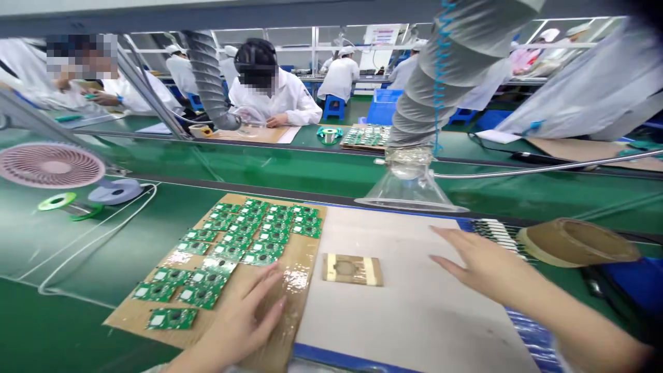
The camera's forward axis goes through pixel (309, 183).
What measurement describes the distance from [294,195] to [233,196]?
0.178 m

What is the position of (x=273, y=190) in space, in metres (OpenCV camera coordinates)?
(-0.105, 0.026, 0.475)

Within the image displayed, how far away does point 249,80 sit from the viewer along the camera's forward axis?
800 mm

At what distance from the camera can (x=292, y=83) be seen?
0.890m

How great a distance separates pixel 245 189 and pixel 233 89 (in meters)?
0.946

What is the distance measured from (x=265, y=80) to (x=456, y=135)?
108.5 cm

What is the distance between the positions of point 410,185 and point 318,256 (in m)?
0.277

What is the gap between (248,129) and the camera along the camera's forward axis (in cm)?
88.5

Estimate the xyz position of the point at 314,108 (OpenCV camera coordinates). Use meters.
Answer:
(0.032, -0.622, 0.997)

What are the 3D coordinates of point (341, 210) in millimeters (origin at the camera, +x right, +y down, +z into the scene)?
(87, 95, 442)

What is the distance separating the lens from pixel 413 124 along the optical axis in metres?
0.254

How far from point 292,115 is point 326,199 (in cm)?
76.5

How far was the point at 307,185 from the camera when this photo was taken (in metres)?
0.827

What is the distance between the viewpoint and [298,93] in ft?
2.973

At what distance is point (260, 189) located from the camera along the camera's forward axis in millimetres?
478

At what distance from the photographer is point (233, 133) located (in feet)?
2.821

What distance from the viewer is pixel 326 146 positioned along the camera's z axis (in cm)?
80.6
